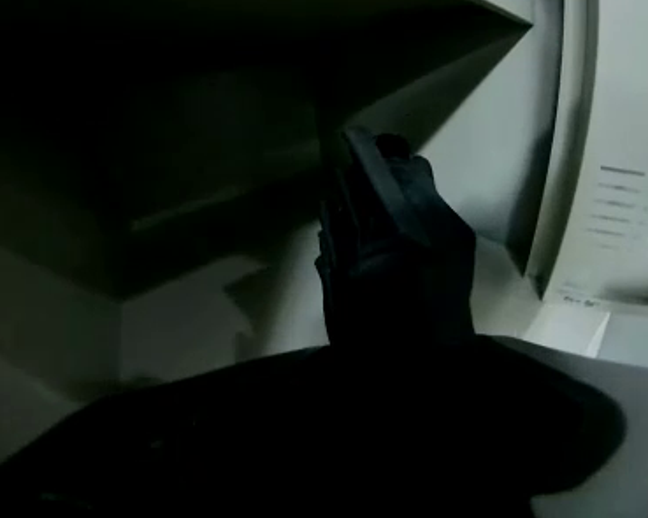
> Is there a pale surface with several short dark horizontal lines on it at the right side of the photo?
Yes, there is.
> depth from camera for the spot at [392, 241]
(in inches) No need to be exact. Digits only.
4
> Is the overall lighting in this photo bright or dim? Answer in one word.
Dim
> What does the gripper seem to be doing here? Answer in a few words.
Reaching into a shelf-like space
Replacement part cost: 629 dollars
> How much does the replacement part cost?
629 dollars
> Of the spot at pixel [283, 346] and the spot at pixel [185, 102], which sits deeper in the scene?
spot at pixel [185, 102]
